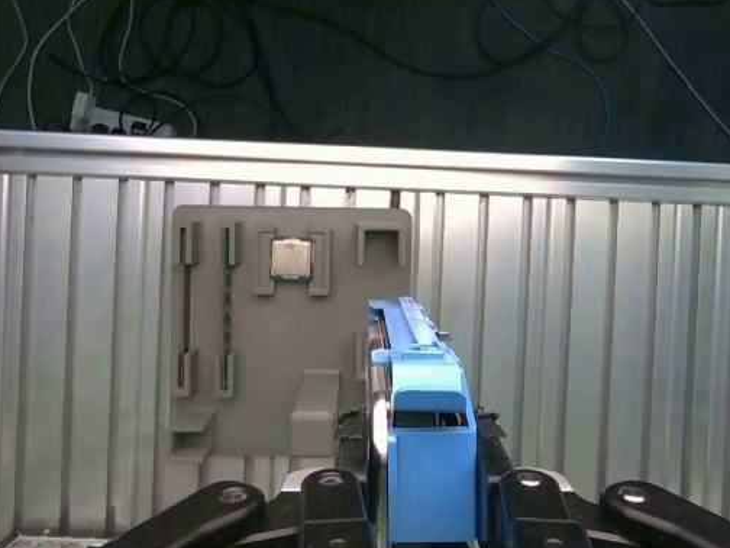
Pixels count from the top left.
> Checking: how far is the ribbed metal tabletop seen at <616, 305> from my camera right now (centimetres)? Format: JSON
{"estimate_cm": 51.5}
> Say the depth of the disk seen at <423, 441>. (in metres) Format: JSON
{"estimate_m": 0.133}
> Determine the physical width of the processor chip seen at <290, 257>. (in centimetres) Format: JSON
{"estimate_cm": 3.4}
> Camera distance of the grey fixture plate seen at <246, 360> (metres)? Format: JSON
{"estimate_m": 0.495}
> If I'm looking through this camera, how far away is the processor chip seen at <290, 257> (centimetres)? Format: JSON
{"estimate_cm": 48.4}
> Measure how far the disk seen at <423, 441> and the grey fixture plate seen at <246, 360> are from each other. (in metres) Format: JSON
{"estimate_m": 0.390}
